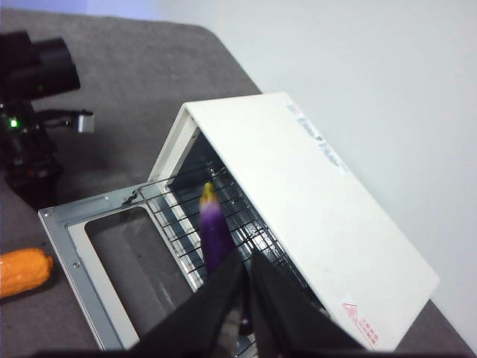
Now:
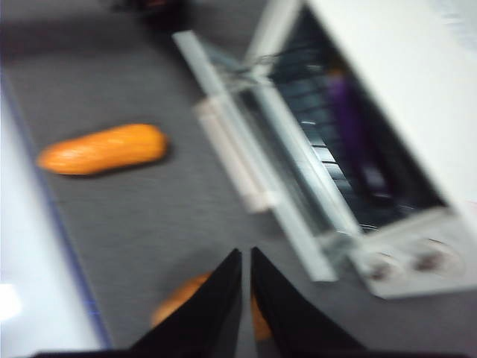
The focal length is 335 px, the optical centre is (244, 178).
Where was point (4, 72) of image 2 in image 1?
out of view
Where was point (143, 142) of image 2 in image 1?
[30, 269]
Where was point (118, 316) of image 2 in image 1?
out of view
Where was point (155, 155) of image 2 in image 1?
[39, 283]
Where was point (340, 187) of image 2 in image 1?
hidden
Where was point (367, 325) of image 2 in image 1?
out of view
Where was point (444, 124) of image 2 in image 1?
[316, 235]
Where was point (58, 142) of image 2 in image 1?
out of view
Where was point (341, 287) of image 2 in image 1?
out of view
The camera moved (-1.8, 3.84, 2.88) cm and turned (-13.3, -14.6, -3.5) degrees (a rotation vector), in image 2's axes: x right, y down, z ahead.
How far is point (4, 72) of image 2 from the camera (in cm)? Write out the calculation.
Match in image 1: out of view, so can't triangulate
Estimated depth ≈ 42.8 cm
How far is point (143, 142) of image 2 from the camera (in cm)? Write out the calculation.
Match in image 1: (30, 269)
Lens distortion: small
Corrected for the turn = (30, 269) rotated by (13.3, 14.6, 3.5) degrees = (138, 174)
Parallax in y = 174 - 142 = 32 px
Pixels from centre = 174 - 178 = -4 px
Depth = (focal length · move down - pixels from centre · move ahead) / parallax = (335 · 3.84 - (-4) · 2.88) / 32 = (1286.4 - (-11.52)) / 32 = 1297.92 / 32 = 40.6 cm
